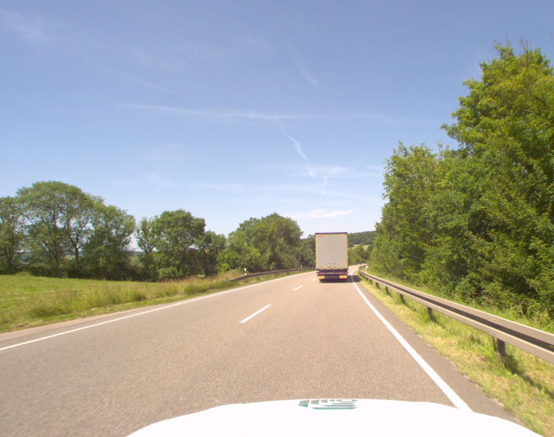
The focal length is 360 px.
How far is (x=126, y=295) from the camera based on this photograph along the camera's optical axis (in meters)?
17.3

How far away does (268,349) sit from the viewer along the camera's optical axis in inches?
250

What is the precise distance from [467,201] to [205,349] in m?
11.1

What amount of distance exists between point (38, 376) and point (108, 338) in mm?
2677

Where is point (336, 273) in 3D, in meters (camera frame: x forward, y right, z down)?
(27.15, 4.67, 4.22)

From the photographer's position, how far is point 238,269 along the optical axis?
4194cm

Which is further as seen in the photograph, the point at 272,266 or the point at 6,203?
the point at 6,203

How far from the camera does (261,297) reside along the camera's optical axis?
1653 centimetres

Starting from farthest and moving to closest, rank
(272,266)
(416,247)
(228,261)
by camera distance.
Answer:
1. (272,266)
2. (228,261)
3. (416,247)

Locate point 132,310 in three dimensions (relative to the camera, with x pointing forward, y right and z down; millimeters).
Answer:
(12997, -4908, 3216)

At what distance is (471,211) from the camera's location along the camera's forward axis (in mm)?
12679

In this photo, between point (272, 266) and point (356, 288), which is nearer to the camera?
point (356, 288)

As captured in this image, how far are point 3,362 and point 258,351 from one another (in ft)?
13.3

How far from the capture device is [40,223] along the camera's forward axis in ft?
280

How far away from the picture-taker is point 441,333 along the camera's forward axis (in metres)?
6.65

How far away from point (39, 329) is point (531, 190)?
47.8ft

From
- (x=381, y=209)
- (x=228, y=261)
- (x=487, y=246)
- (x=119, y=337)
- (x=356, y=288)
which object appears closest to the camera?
(x=119, y=337)

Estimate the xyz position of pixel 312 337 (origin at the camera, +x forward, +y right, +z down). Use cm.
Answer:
(728, 75, 245)

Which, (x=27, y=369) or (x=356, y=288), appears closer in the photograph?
(x=27, y=369)

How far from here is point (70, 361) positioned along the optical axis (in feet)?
20.1

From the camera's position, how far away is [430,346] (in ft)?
19.2

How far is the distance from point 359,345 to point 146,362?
3604 mm

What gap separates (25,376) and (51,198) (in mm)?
93628
